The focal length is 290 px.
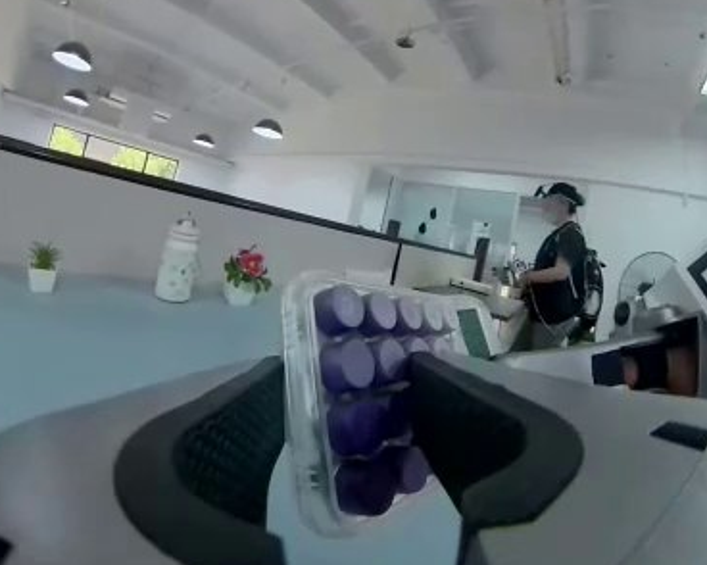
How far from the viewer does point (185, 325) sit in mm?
513

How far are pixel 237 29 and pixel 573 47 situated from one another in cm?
433.2

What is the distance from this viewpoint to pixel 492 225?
15.787 feet

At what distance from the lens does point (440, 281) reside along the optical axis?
7.153 feet

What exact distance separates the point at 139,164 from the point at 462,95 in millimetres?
6021

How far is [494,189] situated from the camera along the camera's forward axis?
15.051 feet

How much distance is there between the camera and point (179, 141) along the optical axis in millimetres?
4905

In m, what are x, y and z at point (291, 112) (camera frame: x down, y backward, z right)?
(-3.476, -5.197, -1.304)

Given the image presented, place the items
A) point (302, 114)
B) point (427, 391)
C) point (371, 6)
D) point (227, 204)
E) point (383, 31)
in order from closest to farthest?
point (427, 391) < point (227, 204) < point (371, 6) < point (383, 31) < point (302, 114)

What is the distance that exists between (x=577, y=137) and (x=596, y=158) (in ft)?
1.149

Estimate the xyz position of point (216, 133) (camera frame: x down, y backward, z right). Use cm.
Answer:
(-311.0, -528.8, -300.0)

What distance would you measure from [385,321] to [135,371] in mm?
393

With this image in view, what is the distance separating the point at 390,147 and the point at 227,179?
3.690 meters

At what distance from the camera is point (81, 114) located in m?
3.425

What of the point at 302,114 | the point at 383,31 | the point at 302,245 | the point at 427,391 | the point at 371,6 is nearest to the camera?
the point at 427,391

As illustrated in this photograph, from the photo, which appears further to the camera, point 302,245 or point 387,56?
point 387,56

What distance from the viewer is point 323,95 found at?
4496 mm

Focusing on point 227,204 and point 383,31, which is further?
point 383,31

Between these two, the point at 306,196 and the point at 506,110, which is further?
the point at 306,196

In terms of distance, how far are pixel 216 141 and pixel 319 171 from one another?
2584 mm

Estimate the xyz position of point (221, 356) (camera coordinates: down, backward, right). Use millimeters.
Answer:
(129, -462, -214)

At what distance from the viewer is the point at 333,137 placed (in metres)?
4.726

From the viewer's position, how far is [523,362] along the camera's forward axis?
14.0cm
